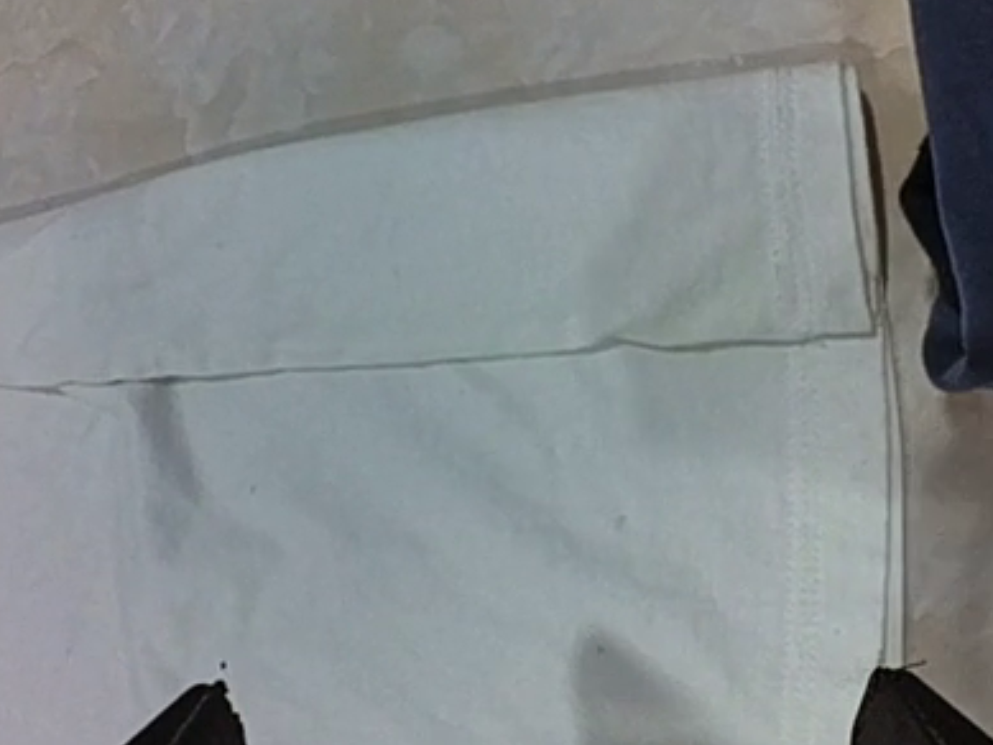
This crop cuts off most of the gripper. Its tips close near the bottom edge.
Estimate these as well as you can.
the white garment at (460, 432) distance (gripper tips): 11.5 cm
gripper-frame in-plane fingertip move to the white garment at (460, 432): left: 2.0 cm and down: 3.0 cm
